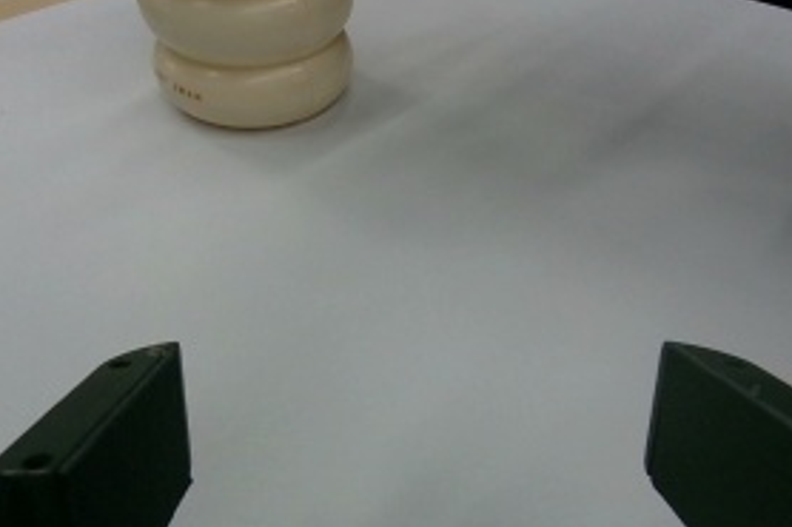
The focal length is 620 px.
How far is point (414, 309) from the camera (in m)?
0.241
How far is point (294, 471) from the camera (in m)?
0.194
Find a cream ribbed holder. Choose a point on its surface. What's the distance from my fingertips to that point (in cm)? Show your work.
Where the fingertips would meet: at (423, 374), depth ≈ 11.4 cm
Cream ribbed holder: at (252, 55), depth ≈ 27.9 cm
Ahead = object depth - fingertip depth = 27.9 - 11.4 = 16.5 cm
Right of the fingertips ≈ -6.3 cm
Down from the fingertips ≈ -13.3 cm
Total distance = √(ahead² + right² + down²) = √(16.5² + (-6.3)² + (-13.3)²) = 22.1 cm
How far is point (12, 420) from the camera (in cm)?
20.1
